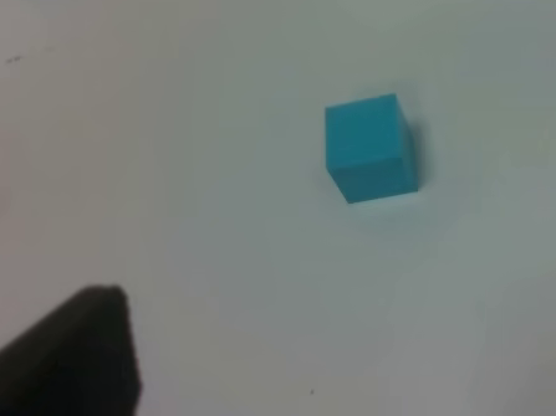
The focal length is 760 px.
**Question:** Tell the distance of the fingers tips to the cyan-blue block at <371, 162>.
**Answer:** Around 243 millimetres.

